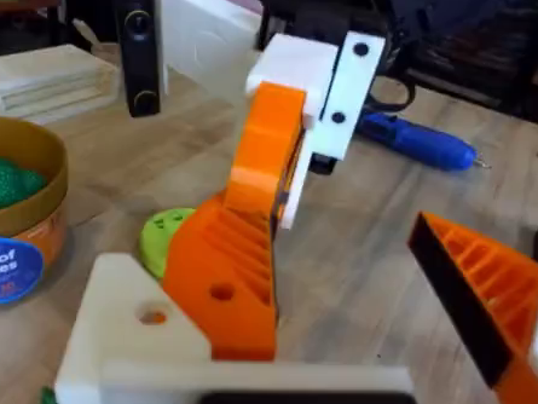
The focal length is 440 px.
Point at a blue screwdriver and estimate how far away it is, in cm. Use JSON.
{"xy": [422, 143], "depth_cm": 60.5}
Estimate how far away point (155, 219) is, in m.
0.416
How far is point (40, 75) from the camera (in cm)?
59.2
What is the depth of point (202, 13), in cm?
27.2
